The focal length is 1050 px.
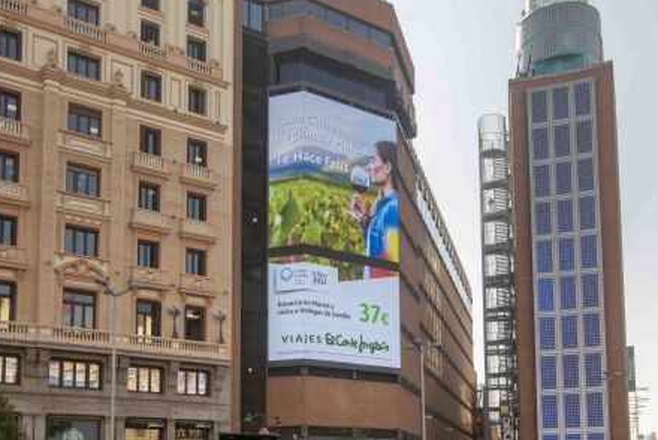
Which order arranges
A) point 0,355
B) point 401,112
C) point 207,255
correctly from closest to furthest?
1. point 0,355
2. point 207,255
3. point 401,112

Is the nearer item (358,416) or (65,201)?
(65,201)

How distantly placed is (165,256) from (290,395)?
40.7 ft

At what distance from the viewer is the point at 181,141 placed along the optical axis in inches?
2486

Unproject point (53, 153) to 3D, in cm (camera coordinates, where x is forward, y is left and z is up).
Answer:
(5643, 1457, 350)

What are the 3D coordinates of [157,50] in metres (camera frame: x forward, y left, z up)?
(63.10, 10.12, 10.05)

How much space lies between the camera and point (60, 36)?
58442 mm

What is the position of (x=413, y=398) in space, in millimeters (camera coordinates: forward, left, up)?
(77968, -6336, -13424)

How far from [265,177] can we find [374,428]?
18.0 metres

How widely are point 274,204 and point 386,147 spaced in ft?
32.7

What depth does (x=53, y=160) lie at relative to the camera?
56.3 m

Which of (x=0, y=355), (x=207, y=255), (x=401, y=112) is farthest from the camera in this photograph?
(x=401, y=112)

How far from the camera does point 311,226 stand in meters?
67.8

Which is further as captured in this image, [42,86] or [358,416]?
[358,416]

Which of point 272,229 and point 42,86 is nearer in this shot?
point 42,86

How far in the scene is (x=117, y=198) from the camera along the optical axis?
2305 inches

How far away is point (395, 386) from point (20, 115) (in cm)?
3028

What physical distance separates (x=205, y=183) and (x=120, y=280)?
8729 mm

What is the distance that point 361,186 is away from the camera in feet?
231

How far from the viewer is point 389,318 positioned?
231ft

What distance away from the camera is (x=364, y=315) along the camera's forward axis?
69.0m

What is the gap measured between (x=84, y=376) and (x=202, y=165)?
1534 centimetres

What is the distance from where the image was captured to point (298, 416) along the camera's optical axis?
6539 cm
